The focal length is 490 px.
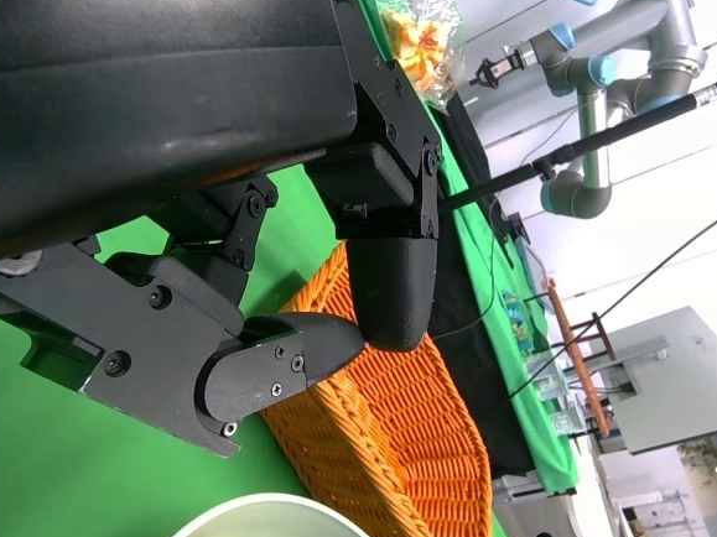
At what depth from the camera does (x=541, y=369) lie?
3.178 feet

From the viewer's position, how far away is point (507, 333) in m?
0.968

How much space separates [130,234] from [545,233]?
193.4 centimetres

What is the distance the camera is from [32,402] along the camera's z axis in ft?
0.728

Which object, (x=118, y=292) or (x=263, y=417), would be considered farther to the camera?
(x=263, y=417)

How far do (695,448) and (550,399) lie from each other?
4437mm

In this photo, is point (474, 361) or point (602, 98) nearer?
point (474, 361)

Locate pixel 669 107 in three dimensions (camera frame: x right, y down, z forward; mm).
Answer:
(491, -256, 749)

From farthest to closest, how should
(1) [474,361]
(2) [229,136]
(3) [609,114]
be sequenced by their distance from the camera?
(3) [609,114] > (1) [474,361] > (2) [229,136]

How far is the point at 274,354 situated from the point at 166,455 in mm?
207

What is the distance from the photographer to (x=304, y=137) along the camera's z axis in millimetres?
78

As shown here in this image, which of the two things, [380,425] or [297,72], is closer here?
[297,72]

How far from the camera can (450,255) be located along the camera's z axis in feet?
3.009

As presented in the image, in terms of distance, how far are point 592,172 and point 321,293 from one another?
4.366 feet

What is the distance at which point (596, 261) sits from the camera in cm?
198.8

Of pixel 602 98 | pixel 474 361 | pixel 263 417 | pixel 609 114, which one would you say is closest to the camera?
pixel 263 417

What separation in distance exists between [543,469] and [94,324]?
1112 mm

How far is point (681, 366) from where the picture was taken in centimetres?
138.0

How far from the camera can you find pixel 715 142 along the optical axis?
176.0 cm

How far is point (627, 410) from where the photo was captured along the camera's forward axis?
1382 millimetres

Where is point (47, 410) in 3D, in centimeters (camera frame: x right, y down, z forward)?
(-14.5, 6.6, 22.7)

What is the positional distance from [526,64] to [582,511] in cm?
117.8

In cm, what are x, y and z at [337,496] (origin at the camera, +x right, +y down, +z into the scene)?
(-1.5, 16.5, 34.8)
